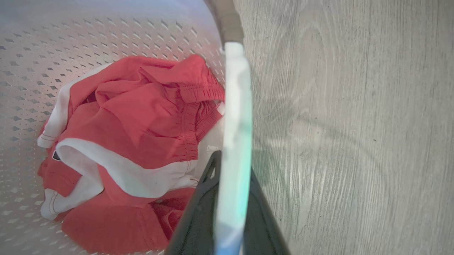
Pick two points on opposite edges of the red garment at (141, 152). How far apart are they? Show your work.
Real size ≈ 17.2 cm
Opposite edges: (52, 112), (192, 175)
Size in the image = √((192 - 52)² + (175 - 112)²) = 154 px
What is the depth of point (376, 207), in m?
0.198
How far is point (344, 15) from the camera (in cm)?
21.6
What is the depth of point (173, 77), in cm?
16.3
